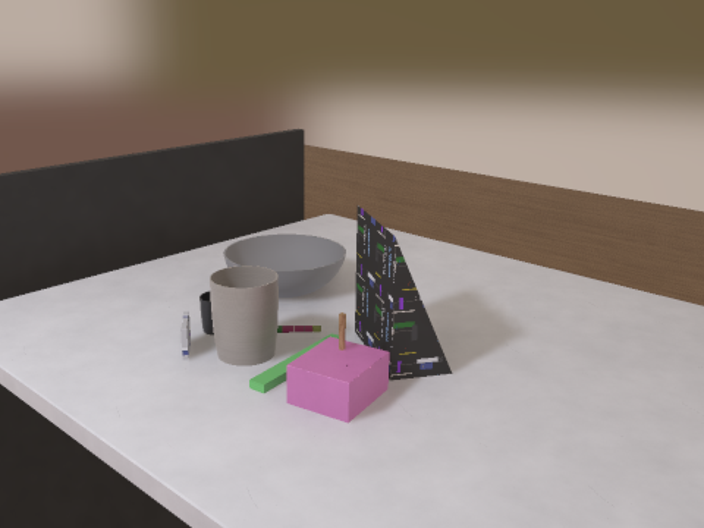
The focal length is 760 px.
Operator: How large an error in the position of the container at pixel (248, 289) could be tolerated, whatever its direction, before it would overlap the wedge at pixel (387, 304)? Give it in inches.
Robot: 4.6 inches
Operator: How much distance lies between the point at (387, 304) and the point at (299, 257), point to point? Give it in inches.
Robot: 16.0 inches
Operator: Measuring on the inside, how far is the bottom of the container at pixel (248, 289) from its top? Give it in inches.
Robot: 3.9 inches
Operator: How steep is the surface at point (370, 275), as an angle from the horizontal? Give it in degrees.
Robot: 90 deg
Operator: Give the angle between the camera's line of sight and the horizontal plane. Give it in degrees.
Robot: 19 deg
